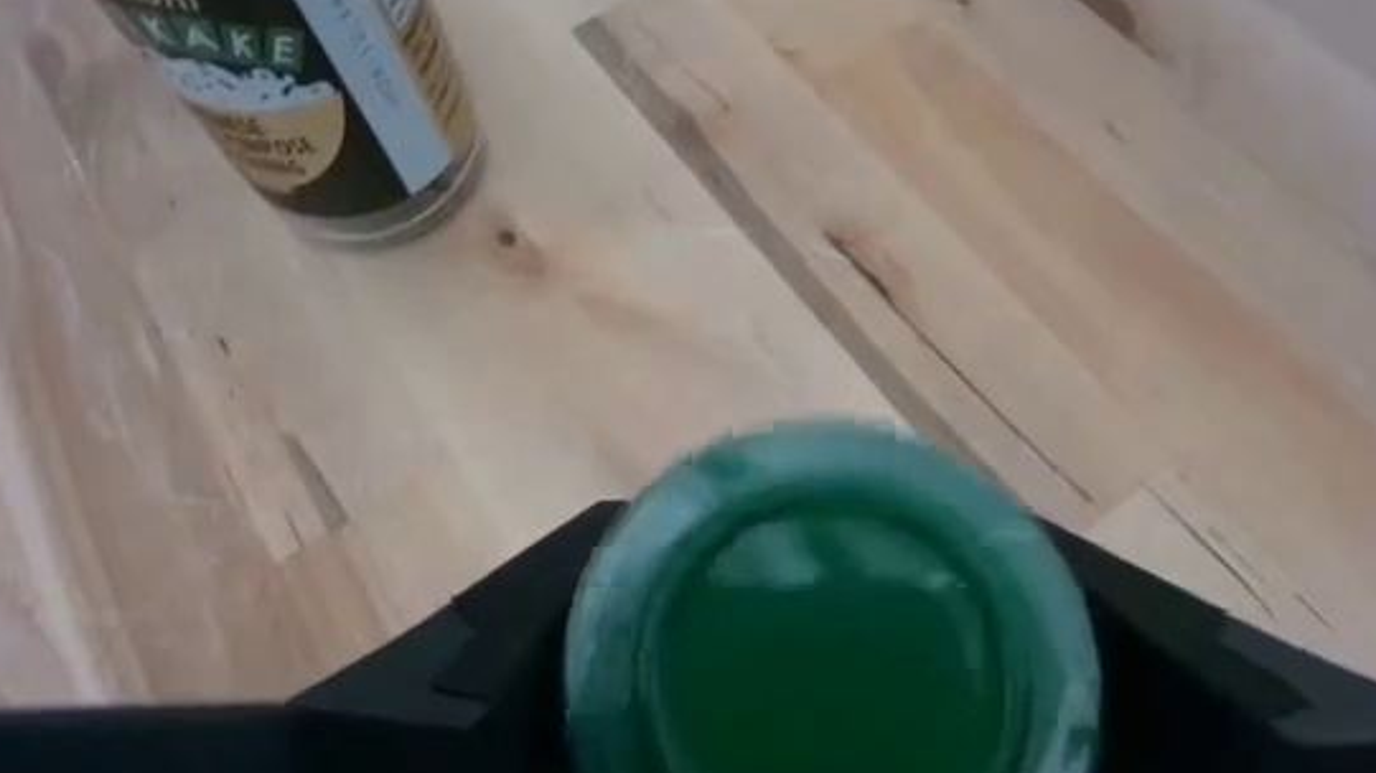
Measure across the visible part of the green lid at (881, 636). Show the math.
Physical span ≈ 4.5 cm
Endpoints: (568, 636), (1089, 636)
Apparent span = 1089 - 568 = 521 px
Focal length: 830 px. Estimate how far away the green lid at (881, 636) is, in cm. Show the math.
Depth = focal length * physical span / apparent span = 830 * 4.5 / 521 = 7.2 cm
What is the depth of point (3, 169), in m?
0.225
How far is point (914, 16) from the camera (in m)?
0.247
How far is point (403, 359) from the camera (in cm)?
20.1
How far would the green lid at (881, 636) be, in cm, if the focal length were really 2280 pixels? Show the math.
Depth = focal length * physical span / apparent span = 2280 * 4.5 / 521 = 19.7 cm
